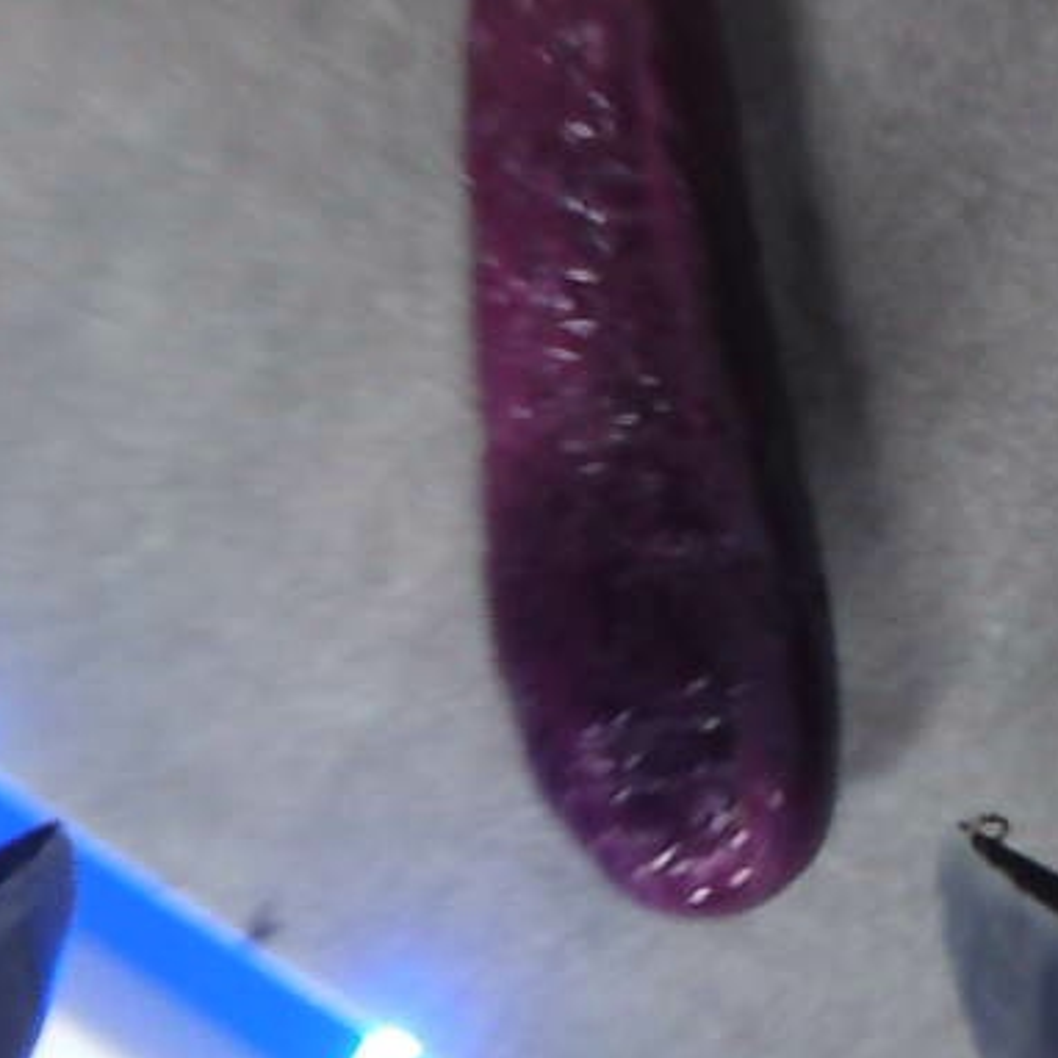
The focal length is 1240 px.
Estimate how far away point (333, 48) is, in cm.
19.1
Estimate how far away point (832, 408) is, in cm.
18.2
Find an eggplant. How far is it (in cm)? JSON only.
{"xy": [638, 480], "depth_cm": 15.3}
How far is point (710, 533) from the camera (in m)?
0.153
